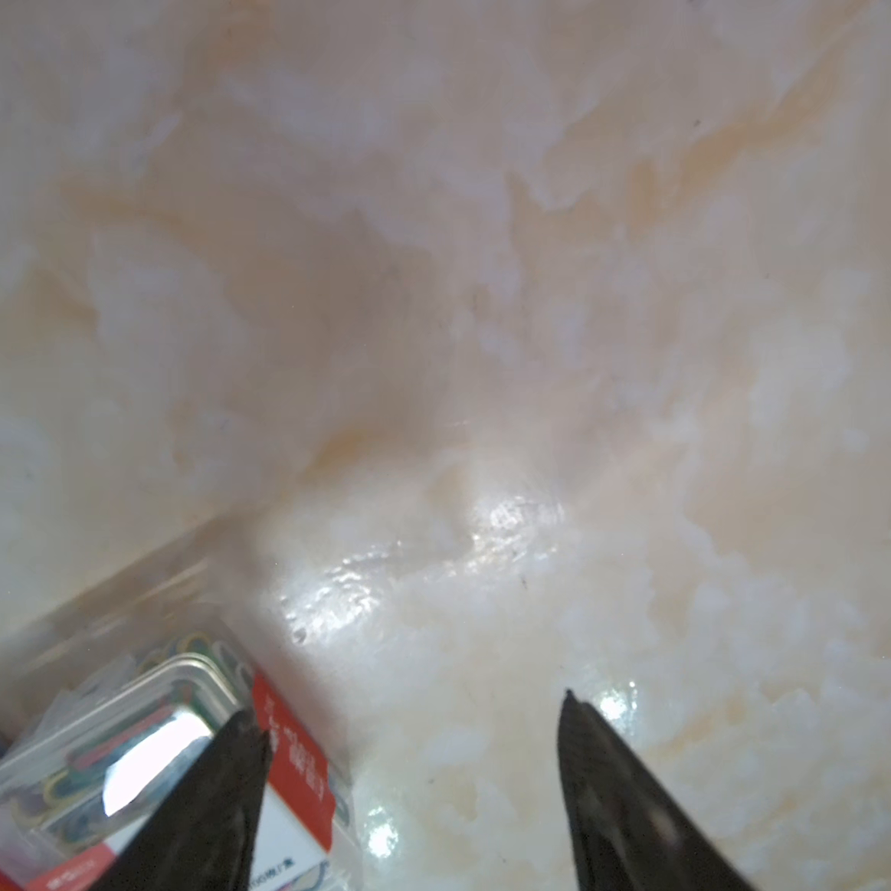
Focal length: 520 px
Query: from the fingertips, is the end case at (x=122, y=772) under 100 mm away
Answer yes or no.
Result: Yes.
